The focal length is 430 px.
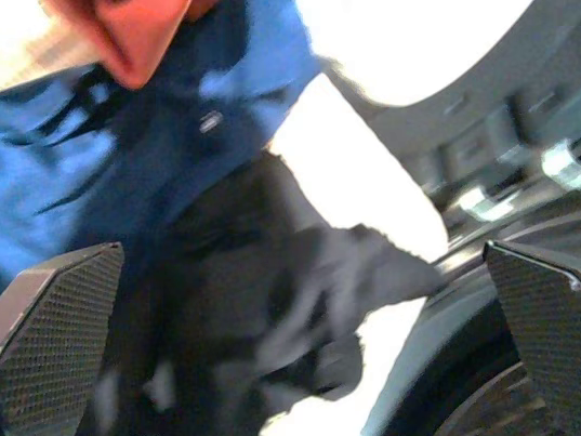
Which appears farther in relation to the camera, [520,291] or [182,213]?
[182,213]

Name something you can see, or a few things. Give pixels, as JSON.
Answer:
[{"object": "black garment", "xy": [268, 302]}]

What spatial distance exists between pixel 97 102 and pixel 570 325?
0.840ft

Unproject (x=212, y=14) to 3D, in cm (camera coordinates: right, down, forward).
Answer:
(-4.8, -12.7, 25.9)

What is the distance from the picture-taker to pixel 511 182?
0.804 ft

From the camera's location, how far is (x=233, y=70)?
0.261 meters

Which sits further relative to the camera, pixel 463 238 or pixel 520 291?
pixel 463 238

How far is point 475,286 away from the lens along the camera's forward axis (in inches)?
10.03

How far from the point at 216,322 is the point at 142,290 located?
5.1 centimetres

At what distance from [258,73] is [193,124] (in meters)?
0.052

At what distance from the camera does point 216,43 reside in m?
0.261

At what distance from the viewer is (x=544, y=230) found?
0.234 metres

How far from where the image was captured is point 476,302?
251 mm

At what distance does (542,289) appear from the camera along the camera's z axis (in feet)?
0.281

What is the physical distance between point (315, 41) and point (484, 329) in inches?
8.06

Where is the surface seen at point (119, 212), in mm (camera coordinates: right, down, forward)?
(-102, -3, 248)

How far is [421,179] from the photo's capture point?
0.288m
